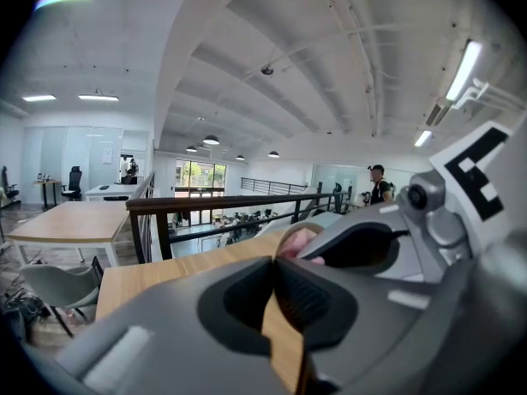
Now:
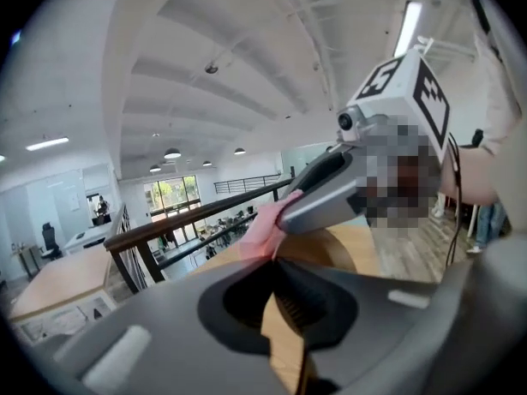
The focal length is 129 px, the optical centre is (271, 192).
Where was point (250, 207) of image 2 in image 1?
[268, 210]
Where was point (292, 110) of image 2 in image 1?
[335, 127]
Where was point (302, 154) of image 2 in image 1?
[334, 173]
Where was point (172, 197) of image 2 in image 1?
[199, 179]
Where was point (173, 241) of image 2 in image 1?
[188, 219]
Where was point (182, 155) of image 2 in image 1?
[220, 144]
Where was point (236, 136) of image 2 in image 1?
[274, 139]
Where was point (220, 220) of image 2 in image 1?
[237, 214]
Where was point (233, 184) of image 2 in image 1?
[259, 184]
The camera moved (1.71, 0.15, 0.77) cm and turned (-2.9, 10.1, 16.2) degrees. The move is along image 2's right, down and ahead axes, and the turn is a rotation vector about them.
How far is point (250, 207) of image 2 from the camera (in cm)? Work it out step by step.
In image 1: (268, 210)
Lens distortion: small
Without the rotation = (268, 210) rotated by (2.9, -10.1, -16.2) degrees = (250, 207)
Shift in x = 250 - 250 = 0 px, too small to triangulate
Depth by eye: about 773.9 cm
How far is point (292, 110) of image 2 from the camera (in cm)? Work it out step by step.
In image 1: (335, 127)
Lens distortion: too large to triangulate
Depth by eye: about 534.0 cm
